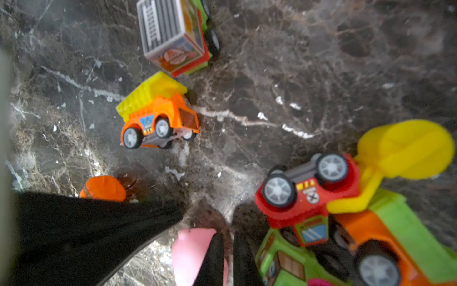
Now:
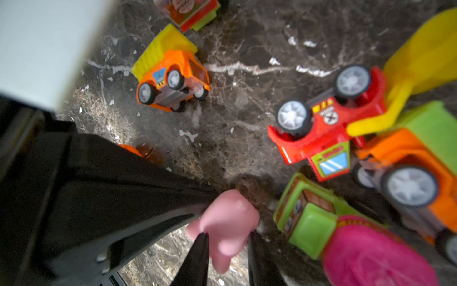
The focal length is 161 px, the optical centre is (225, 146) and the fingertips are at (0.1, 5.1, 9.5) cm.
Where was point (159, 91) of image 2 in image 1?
[145, 136]
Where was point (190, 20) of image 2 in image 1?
[181, 69]
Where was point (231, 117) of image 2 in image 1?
[219, 162]
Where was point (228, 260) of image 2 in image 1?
out of view
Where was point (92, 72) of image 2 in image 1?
[71, 90]
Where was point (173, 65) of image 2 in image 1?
[162, 115]
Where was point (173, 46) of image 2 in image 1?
[163, 90]
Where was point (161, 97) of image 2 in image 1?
[148, 139]
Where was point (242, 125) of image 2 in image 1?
[229, 172]
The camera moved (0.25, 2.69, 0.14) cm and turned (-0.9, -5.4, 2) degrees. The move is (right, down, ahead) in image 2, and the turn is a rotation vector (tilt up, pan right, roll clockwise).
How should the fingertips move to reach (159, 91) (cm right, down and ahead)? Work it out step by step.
Match in image 1: (145, 136)
Lens distortion: small
Corrected for the turn = (145, 136) rotated by (0.9, 5.4, -2) degrees = (163, 136)
Shift in y = 136 − 91 = 45 px
Pixels from centre = 136 − 146 = -10 px
Depth = (focal length × move down − pixels from centre × move ahead) ÷ shift = (161 × 2.69 − (-10) × 0.14) ÷ 45 = (433.09 − (-1.4)) ÷ 45 = 434.49 ÷ 45 = 9.7 cm
Right of the camera ≈ -4.0 cm
Down from the camera ≈ -3.1 cm
Offset = (right, down, depth) − fingertips = (-4.0, -3.1, 9.7) − (0.1, 5.1, 9.5) = (-4.1, -8.2, 0.2) cm
Would the fingertips close on that exact spot? no
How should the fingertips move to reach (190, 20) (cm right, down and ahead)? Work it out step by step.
Match in image 1: (181, 69)
Lens distortion: small
Corrected for the turn = (181, 69) rotated by (0.9, 5.4, -2) degrees = (194, 69)
Shift in y = 69 − 20 = 49 px
Pixels from centre = 69 − 146 = -77 px
Depth = (focal length × move down − pixels from centre × move ahead) ÷ shift = (161 × 2.69 − (-77) × 0.14) ÷ 49 = (433.09 − (-10.78)) ÷ 49 = 443.87 ÷ 49 = 9.1 cm
Right of the camera ≈ -2.0 cm
Down from the camera ≈ -6.6 cm
Offset = (right, down, depth) − fingertips = (-2.0, -6.6, 9.1) − (0.1, 5.1, 9.5) = (-2.1, -11.7, -0.4) cm
Would the fingertips close on that exact spot? no
